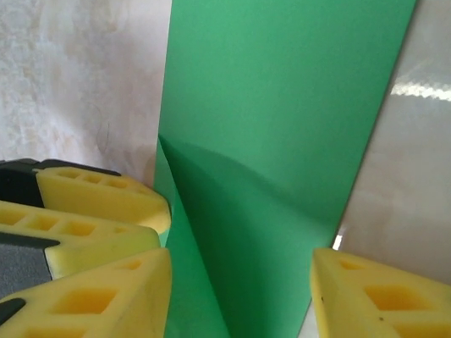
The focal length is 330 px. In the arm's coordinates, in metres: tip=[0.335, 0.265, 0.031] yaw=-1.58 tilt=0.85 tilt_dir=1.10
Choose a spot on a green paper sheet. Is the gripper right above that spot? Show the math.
Green paper sheet: at (288, 22)
Going straight down, the gripper lands at: (289, 241)
Gap right in the picture ≈ 0.001 m
Gap up in the picture ≈ 0.068 m
Picture right, in the arm's axes = (cos(yaw), sin(yaw)) = (cos(-1.58), sin(-1.58)) = (-0.009, -1.000)
Picture up, in the arm's axes = (-sin(yaw), cos(yaw)) = (1.000, -0.009)
Move = gap right × picture right + gap up × picture up = 0.001 × (-0.009, -1.000) + 0.068 × (1.000, -0.009) = (0.068, -0.002) m
New position = tip + move = (0.335, 0.265) + (0.068, -0.002) = (0.403, 0.263) m
Distance to move = √(0.068² + (-0.002)²) = 0.068 m
Lined up (within 0.02 m)? 0.068 ≥ 0.02, so no
